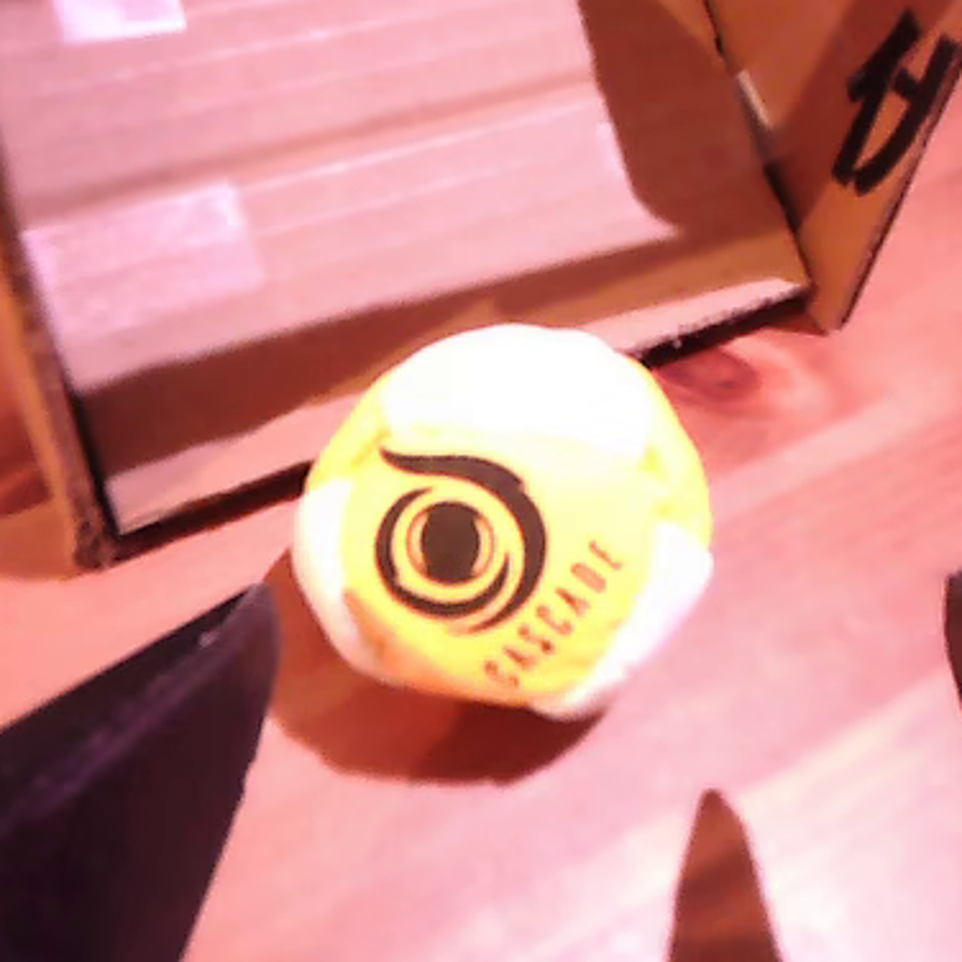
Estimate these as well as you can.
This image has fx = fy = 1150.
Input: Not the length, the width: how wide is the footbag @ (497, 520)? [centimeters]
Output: about 5.4 centimeters
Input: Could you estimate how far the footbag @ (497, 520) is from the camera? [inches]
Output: about 5.6 inches
